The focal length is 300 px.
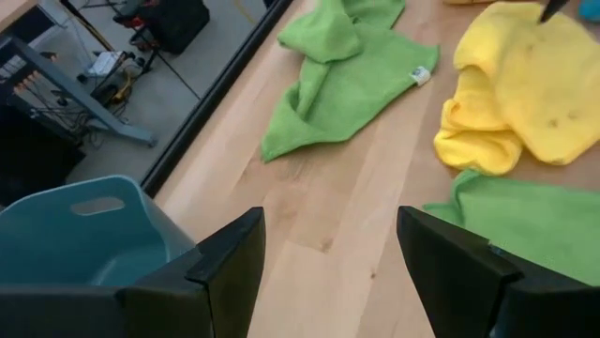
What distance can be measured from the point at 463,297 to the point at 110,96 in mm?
2608

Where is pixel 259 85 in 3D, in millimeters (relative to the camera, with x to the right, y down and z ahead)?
(-68, -135, 476)

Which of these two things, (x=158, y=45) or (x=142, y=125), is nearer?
(x=142, y=125)

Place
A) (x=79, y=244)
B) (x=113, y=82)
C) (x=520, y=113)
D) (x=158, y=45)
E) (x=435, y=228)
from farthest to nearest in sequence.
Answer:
(x=158, y=45) > (x=113, y=82) > (x=79, y=244) > (x=520, y=113) > (x=435, y=228)

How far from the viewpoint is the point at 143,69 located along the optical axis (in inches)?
96.25

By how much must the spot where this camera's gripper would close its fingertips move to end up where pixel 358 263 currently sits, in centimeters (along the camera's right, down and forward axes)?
(4.1, 6.4, 16.7)

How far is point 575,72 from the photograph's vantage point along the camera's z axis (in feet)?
0.879

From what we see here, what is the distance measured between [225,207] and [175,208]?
0.074m

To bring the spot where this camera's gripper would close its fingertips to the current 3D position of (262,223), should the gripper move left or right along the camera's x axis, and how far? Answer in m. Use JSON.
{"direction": "left", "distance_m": 0.023}

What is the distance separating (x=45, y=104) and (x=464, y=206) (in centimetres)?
266.2

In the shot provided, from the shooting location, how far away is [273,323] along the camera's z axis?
270mm

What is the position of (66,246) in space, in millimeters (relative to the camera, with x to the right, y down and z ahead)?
(-249, 78, 317)

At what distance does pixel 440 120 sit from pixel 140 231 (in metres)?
0.356

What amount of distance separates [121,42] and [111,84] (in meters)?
0.552

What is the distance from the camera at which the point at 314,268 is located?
0.287 m

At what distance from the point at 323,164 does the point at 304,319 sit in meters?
0.164

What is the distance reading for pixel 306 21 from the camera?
0.455 meters

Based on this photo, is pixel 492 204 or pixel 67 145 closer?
pixel 492 204

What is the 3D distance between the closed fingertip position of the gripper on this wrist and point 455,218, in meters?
0.194

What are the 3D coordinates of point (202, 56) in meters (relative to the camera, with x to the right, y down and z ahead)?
(-0.785, -0.909, 2.384)

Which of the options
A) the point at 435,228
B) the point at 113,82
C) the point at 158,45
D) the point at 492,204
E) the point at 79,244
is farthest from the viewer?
the point at 158,45

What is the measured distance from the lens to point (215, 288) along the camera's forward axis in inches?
2.50

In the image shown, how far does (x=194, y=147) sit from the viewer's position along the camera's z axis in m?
0.441

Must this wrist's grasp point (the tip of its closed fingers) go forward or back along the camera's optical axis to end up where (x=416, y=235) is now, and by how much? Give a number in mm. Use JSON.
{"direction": "back", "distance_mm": 20}

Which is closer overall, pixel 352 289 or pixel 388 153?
pixel 352 289

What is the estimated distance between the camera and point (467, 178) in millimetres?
272

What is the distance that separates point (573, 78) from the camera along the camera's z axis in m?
0.268
